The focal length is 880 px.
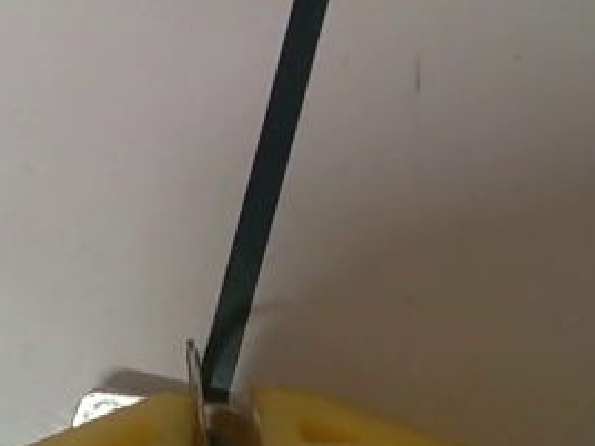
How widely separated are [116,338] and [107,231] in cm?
1.3

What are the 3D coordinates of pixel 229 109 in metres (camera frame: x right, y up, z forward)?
(-0.008, 0.013, 0.098)

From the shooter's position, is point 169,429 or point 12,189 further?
point 12,189

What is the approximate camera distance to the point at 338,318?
9.6 centimetres

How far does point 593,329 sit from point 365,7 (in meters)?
0.039

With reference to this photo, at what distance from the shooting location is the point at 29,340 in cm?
11.0

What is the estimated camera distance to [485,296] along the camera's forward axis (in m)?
0.091

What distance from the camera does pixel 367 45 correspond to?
3.62 inches

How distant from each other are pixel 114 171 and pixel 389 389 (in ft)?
0.131

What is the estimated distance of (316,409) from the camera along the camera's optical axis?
87mm

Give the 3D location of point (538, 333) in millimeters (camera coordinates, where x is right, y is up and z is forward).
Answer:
(23, -10, 89)

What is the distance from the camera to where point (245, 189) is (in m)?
0.098

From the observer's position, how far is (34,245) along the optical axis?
0.356 ft

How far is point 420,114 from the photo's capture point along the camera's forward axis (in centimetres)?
9.1

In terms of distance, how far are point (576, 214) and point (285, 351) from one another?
0.110 ft

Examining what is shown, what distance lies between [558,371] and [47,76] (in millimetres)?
67

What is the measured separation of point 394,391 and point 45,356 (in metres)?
0.044

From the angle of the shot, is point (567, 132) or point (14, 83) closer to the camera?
point (567, 132)

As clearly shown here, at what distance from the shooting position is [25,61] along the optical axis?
0.107 meters

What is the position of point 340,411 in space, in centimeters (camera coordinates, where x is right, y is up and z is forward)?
(0.4, -1.8, 8.6)
